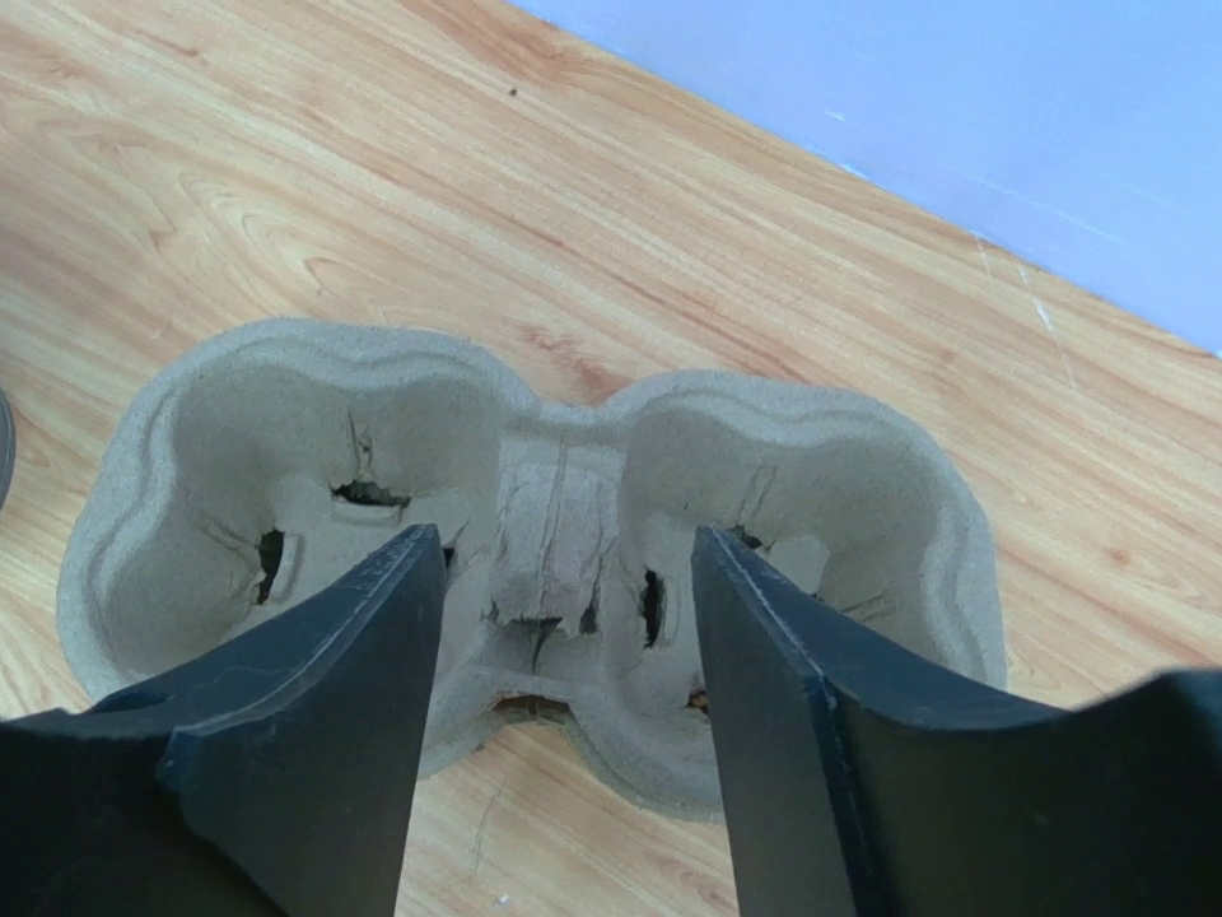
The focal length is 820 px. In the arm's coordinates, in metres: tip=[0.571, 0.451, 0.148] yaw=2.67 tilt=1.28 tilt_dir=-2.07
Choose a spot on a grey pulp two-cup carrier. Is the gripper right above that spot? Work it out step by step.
Grey pulp two-cup carrier: at (550, 488)
Going straight down, the gripper lands at: (552, 607)
Gap right in the picture ≈ -0.001 m
Gap up in the picture ≈ 0.028 m
Picture right, in the arm's axes = (cos(yaw), sin(yaw)) = (cos(2.67), sin(2.67)) = (-0.891, 0.454)
Picture up, in the arm's axes = (-sin(yaw), cos(yaw)) = (-0.454, -0.891)
Move = gap right · picture right + gap up · picture up = -0.001 · (-0.891, 0.454) + 0.028 · (-0.454, -0.891) = (-0.012, -0.025) m
Goal = tip + move = (0.571, 0.451) + (-0.012, -0.025) = (0.559, 0.426) m
Length of the move = √((-0.012)² + (-0.025)²) = 0.028 m
Lined up (within 0.02 m)? 0.028 ≥ 0.02, so no
